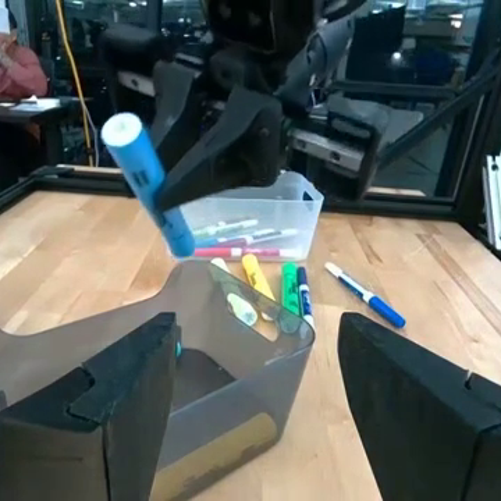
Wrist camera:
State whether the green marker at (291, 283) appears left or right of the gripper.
right
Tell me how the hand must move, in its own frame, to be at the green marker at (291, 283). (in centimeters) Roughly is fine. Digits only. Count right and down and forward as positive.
8, 14, 36
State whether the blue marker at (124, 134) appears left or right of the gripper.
left
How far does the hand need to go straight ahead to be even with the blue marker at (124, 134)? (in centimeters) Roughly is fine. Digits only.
11
